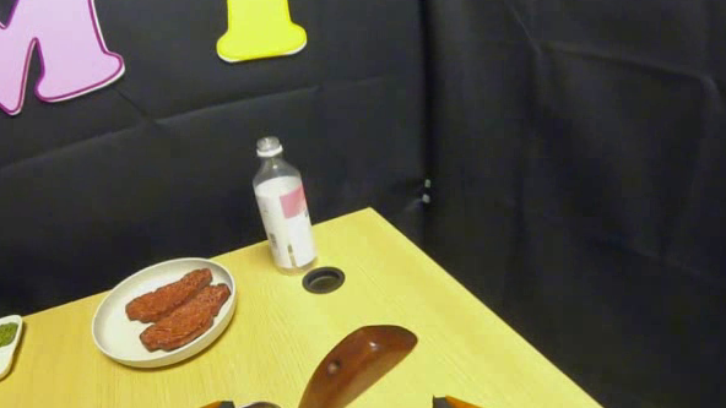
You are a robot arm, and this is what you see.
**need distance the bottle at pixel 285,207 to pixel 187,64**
Roughly 33.7 centimeters.

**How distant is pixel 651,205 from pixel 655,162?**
Roughly 8.3 centimeters.

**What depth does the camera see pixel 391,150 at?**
Roughly 82.9 centimeters.

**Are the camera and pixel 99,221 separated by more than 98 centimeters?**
No.

